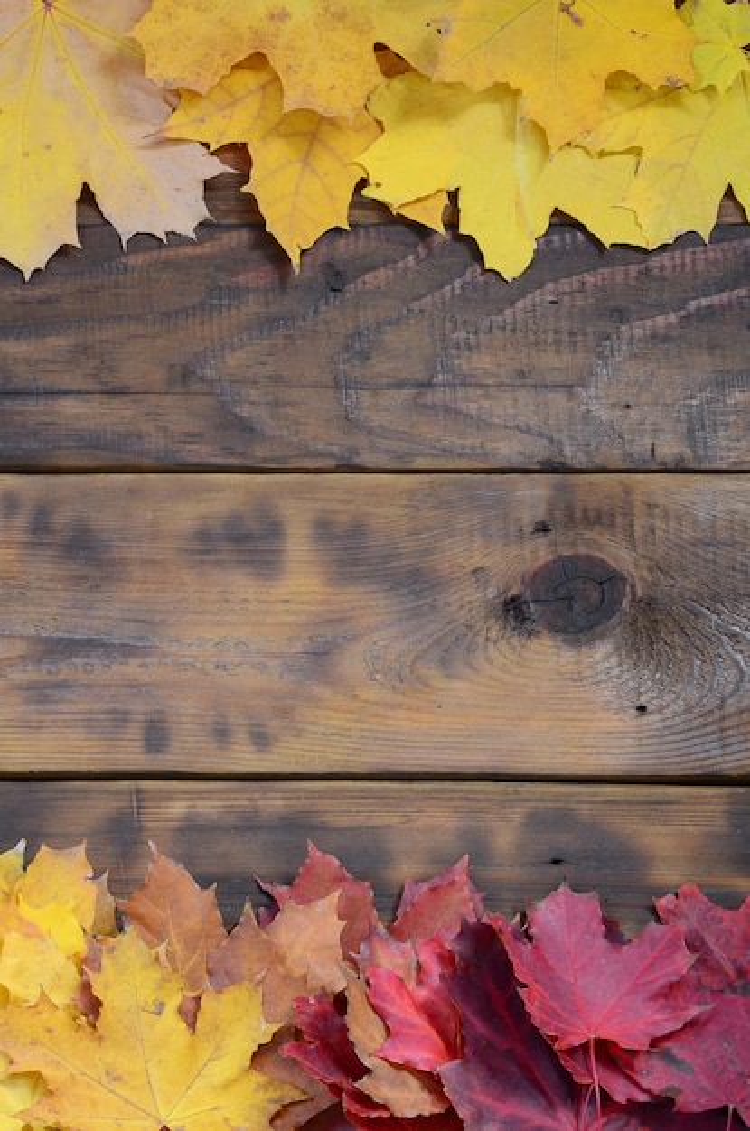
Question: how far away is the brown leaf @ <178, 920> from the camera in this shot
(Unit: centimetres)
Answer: 88.0 centimetres.

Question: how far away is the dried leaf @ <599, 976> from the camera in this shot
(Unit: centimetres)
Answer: 80.6 centimetres.

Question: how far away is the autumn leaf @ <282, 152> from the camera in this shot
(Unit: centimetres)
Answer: 89.1 centimetres.

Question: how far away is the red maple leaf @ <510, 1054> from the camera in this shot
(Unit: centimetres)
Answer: 80.7 centimetres.

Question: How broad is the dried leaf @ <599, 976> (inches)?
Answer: 3.5 inches.

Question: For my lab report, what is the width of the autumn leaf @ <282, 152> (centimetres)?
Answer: 8.8 centimetres.

